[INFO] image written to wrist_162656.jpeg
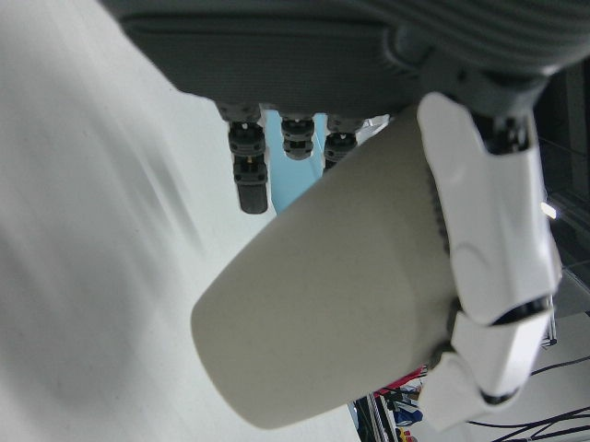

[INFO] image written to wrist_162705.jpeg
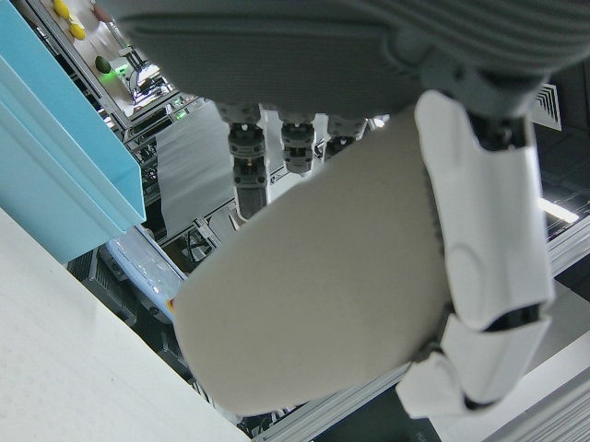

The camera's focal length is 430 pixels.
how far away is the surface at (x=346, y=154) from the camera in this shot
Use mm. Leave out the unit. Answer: 113
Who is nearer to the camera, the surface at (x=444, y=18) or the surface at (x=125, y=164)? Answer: surface at (x=444, y=18)
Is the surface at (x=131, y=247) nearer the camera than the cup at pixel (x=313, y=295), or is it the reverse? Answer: cup at pixel (x=313, y=295)
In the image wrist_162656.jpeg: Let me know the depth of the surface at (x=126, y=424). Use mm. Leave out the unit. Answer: 172
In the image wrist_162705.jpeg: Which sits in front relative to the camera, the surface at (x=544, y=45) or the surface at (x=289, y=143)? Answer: surface at (x=544, y=45)
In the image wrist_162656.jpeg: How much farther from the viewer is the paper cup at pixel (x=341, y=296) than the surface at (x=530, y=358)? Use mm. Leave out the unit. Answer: 22
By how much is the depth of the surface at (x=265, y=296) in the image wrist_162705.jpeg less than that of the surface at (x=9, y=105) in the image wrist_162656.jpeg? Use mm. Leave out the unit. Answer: 44
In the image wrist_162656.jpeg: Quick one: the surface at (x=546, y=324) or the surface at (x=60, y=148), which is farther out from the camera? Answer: surface at (x=60, y=148)
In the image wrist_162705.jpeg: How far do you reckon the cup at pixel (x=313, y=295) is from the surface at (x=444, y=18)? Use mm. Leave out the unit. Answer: 70
